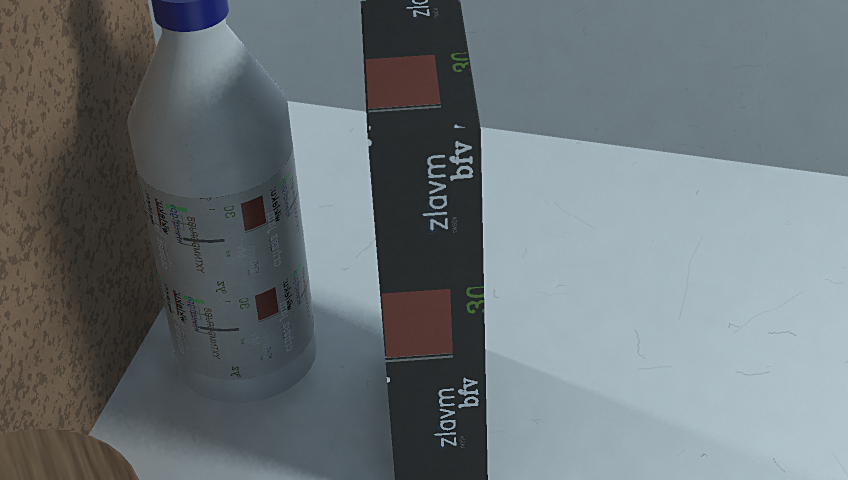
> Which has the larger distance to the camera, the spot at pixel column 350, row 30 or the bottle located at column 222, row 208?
the spot at pixel column 350, row 30
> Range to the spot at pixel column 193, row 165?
58.3 centimetres
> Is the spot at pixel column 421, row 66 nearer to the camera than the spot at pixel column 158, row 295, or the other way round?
the spot at pixel column 421, row 66
